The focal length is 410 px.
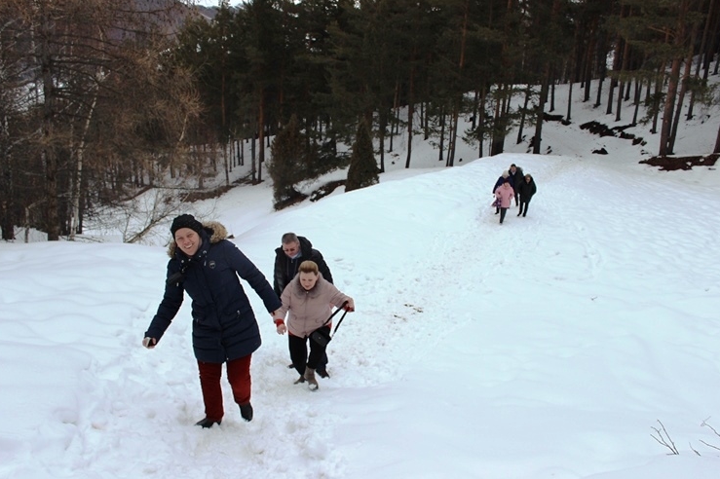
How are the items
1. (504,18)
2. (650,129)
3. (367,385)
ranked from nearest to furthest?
(367,385), (504,18), (650,129)

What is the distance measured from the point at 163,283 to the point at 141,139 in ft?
14.4

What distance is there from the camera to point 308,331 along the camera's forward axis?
468cm

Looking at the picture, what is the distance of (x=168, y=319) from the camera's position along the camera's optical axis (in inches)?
142

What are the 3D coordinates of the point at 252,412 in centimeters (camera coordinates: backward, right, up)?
(-407, -106, -171)

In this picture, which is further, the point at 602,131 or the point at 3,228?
the point at 602,131

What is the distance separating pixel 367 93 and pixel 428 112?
4730 millimetres

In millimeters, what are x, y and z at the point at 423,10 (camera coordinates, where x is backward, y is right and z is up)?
(-26949, 4116, 14898)

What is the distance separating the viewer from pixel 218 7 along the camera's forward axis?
8.51 metres

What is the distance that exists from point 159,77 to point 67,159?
143 inches

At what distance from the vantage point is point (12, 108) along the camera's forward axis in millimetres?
7926

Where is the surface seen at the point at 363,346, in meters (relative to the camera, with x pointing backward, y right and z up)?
(-6.01, 0.06, -1.56)

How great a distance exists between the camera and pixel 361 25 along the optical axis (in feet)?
87.1

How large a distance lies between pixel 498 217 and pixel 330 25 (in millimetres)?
21586

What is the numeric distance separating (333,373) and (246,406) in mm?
1503

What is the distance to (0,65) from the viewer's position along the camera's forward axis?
7948 mm

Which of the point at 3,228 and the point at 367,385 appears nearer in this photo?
the point at 367,385

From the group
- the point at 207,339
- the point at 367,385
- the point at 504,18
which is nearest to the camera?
the point at 207,339

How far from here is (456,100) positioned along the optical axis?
84.9 feet

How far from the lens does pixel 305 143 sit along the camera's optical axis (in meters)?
27.9

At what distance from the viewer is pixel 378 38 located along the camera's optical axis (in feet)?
87.4

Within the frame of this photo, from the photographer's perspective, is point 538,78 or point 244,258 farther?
point 538,78

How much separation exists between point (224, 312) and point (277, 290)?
1554 millimetres
